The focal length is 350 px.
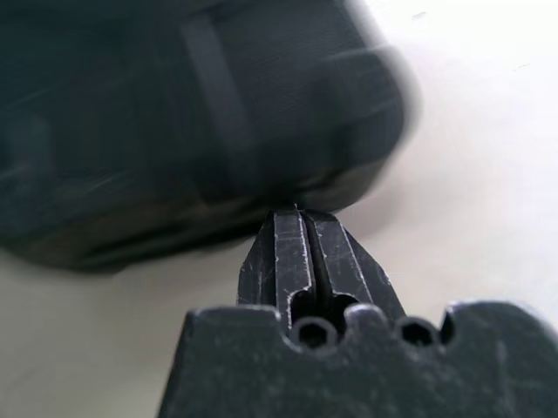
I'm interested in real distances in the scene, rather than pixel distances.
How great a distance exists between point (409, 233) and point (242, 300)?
76 mm

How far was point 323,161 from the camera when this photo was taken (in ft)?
0.311

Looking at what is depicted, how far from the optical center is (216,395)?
0.043 metres

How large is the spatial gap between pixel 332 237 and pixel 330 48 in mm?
61

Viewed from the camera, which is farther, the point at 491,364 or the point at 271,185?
the point at 271,185

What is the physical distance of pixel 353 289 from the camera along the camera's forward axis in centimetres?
6.2

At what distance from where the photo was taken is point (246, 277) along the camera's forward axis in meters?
0.069

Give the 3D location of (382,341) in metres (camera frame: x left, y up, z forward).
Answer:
(-0.016, -0.020, 0.049)

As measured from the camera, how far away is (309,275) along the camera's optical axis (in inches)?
2.51

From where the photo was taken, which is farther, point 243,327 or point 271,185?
point 271,185

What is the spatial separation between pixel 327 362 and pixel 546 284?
119 mm

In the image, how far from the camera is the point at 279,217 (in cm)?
8.4

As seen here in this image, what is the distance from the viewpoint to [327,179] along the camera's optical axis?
0.320ft

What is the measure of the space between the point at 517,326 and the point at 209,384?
0.046 meters

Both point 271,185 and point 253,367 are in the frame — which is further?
point 271,185

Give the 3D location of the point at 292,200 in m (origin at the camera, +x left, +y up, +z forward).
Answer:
(-0.005, 0.002, 0.098)

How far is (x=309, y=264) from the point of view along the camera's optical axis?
0.220 ft

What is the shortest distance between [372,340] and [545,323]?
27mm

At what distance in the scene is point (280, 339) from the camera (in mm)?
49

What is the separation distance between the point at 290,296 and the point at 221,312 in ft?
0.042

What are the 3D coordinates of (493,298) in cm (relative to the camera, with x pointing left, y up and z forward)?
(-7.7, -3.2, 11.9)
